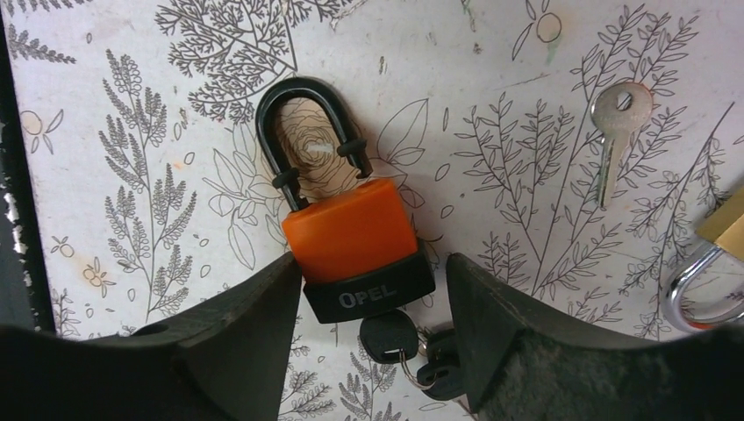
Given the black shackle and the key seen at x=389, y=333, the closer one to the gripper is the key.
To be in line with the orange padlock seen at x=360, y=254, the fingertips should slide 0.5 cm to the left.
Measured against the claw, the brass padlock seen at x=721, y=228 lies right.
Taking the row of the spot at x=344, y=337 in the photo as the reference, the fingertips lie above it.
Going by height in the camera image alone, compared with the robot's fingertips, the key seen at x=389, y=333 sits lower.
